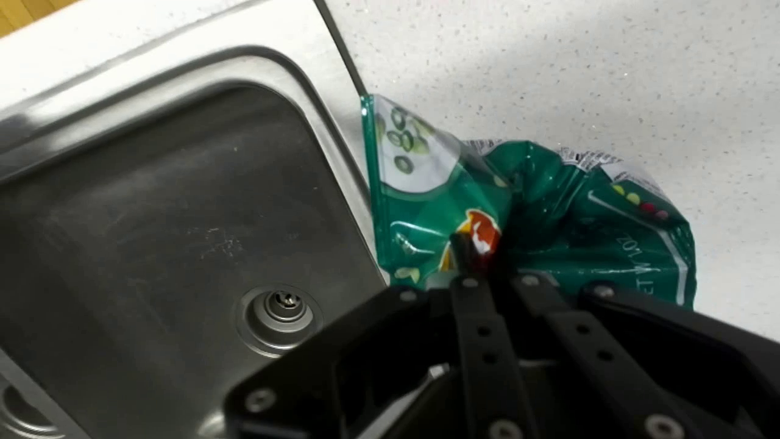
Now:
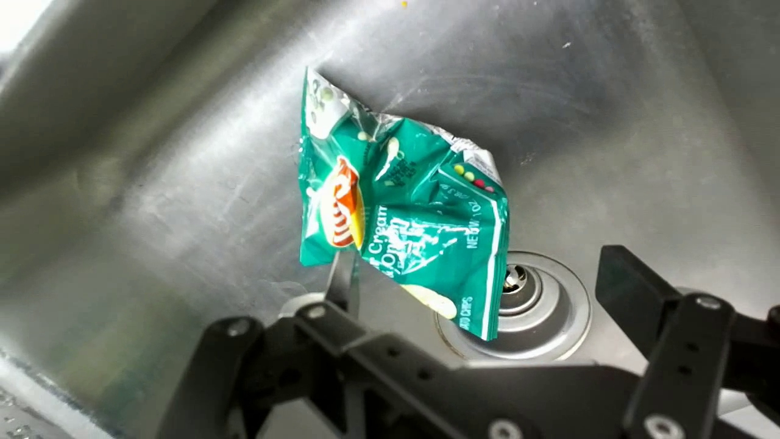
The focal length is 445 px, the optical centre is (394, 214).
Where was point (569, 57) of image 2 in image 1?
[317, 193]
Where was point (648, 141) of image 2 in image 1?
[353, 240]
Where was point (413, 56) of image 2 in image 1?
[238, 173]
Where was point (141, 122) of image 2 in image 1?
[64, 170]
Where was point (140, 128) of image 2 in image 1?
[62, 173]
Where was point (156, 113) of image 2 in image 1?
[75, 167]
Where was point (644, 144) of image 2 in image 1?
[352, 241]
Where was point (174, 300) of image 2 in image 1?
[57, 279]
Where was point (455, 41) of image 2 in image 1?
[261, 172]
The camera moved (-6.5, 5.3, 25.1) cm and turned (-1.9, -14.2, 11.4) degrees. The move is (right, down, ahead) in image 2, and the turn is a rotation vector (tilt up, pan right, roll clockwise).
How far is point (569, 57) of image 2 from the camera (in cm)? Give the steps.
Same point in image 1: (317, 193)
Lens distortion: small
Without the rotation = (317, 193) rotated by (1.9, 14.2, -11.4) degrees = (423, 183)
Parallax in x = 423 - 569 = -146 px
Pixels from centre = 423 - 394 = 29 px
Depth = (focal length · move right - pixels from centre · move ahead) / parallax = (445 · (-6.5) - 29 · 25.1) / (-146) = (-2892.5 - 727.9) / (-146) = -3620.4 / (-146) = 24.8 cm
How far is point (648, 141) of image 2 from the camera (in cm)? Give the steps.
Same point in image 1: (353, 240)
Lens distortion: small
Without the rotation = (353, 240) rotated by (1.9, 14.2, -11.4) degrees = (468, 222)
Parallax in x = 468 - 648 = -180 px
Pixels from centre = 468 - 394 = 74 px
Depth = (focal length · move right - pixels from centre · move ahead) / parallax = (445 · (-6.5) - 74 · 25.1) / (-180) = (-2892.5 - 1857.4) / (-180) = -4749.9 / (-180) = 26.4 cm
